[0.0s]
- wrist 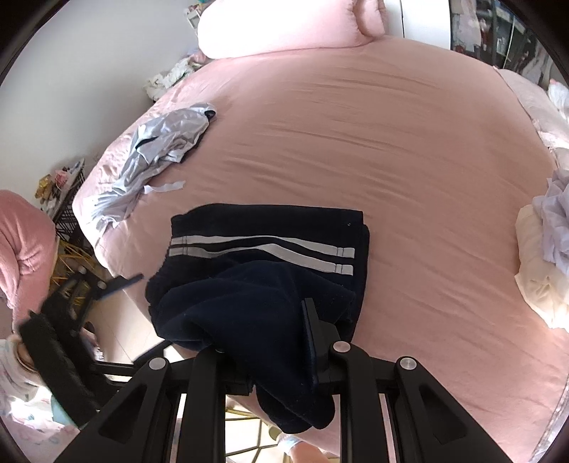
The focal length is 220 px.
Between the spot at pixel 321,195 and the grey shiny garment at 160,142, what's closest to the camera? The spot at pixel 321,195
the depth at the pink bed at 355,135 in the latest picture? 0.297 m
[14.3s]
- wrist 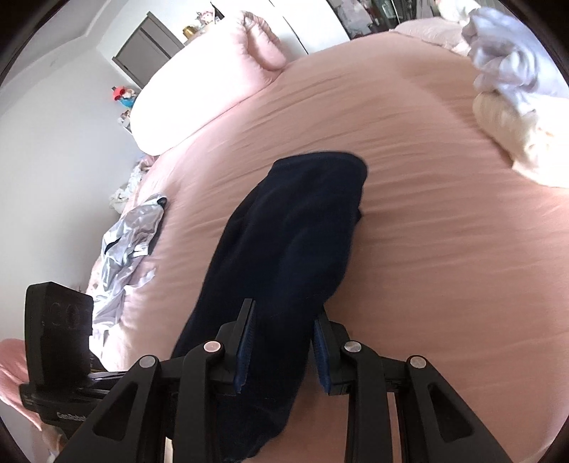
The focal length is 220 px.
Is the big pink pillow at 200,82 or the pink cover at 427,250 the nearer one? The pink cover
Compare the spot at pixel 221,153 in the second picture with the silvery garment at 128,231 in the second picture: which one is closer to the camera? The silvery garment at 128,231 in the second picture
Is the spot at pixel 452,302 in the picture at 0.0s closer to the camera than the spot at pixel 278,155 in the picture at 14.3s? Yep
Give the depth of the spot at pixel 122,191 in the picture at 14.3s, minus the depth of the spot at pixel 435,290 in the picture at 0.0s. 1.489 m
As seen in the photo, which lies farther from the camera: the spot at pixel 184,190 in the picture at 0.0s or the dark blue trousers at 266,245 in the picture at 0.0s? The spot at pixel 184,190 in the picture at 0.0s
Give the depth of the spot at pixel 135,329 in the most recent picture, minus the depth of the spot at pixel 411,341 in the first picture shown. 0.122 m
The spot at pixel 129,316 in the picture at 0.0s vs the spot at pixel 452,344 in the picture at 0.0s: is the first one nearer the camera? Nope
